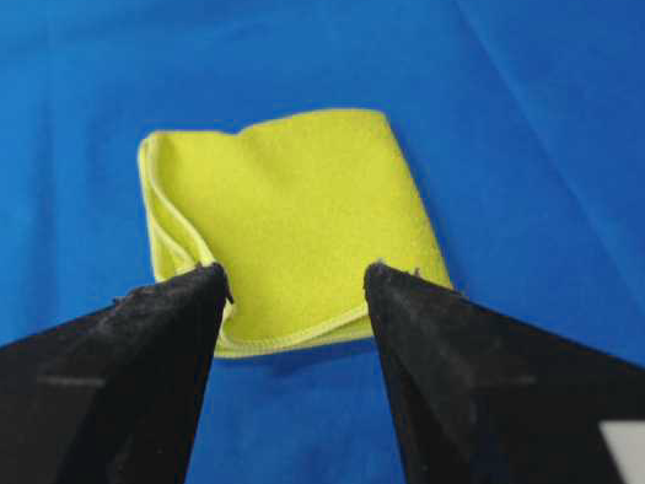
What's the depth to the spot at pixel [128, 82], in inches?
20.0 inches
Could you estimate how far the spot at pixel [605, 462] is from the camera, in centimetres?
7.9 centimetres
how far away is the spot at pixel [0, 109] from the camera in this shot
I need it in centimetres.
49.9 centimetres
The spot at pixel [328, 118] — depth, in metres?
0.450 metres
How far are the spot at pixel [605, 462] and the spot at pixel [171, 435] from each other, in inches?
2.7 inches
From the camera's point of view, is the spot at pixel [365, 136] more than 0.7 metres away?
no
